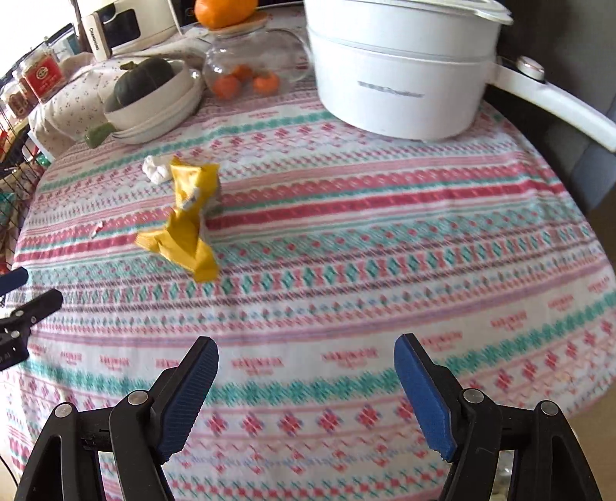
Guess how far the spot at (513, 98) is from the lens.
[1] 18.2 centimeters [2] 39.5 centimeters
[2] 39.5 centimeters
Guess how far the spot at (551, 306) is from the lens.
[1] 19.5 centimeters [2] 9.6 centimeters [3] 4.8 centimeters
[1] 19.5 centimeters
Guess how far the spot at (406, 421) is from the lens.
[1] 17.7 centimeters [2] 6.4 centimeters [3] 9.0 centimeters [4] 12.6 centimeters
[1] 17.7 centimeters
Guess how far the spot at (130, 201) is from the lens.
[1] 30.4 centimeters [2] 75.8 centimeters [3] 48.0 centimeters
[1] 30.4 centimeters
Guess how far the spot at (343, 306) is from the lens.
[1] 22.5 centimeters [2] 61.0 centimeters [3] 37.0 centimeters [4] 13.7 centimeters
[1] 22.5 centimeters
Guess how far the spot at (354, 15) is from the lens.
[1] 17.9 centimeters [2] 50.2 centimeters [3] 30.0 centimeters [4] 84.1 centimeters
[1] 17.9 centimeters
